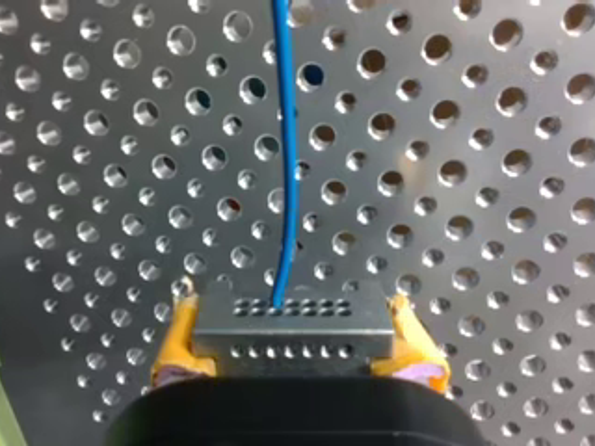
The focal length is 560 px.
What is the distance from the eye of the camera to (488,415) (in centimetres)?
22.7

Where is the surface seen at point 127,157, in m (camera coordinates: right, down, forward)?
(-0.063, -0.024, 0.206)

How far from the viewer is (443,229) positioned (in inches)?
7.79

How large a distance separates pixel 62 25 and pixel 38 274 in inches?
4.03

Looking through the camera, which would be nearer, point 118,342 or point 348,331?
point 348,331

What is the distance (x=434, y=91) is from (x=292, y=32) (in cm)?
4.9

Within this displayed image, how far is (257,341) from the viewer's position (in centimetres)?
11.4

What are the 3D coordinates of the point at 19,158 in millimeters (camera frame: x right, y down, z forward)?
(-106, -25, 213)

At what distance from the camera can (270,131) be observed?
0.194 meters

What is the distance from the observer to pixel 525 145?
0.601 ft

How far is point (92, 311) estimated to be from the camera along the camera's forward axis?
0.236m

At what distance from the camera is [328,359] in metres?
0.116

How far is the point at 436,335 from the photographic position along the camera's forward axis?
215mm

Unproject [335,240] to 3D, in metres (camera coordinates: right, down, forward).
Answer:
(0.014, 0.007, 0.207)

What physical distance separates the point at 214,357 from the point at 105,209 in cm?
12.2

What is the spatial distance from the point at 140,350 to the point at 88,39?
12.9 cm

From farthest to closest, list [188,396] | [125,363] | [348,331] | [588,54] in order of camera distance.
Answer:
[125,363]
[588,54]
[348,331]
[188,396]

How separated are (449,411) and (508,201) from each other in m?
0.124

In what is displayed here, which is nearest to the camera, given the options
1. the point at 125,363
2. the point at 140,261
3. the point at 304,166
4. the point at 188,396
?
the point at 188,396

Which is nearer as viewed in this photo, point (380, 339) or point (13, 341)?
point (380, 339)

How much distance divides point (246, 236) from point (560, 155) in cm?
11.1

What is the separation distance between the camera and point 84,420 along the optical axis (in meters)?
0.262
